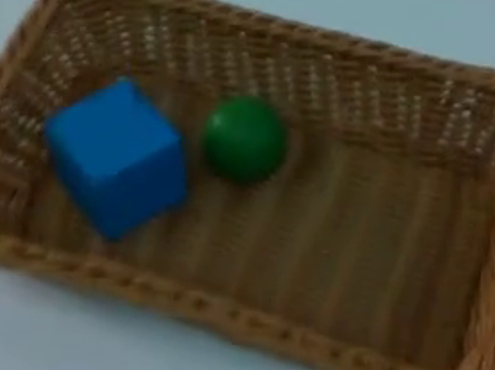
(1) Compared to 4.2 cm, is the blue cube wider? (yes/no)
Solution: Yes
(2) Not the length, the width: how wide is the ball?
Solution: Roughly 4.4 cm.
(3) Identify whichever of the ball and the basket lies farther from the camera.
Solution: I think the ball.
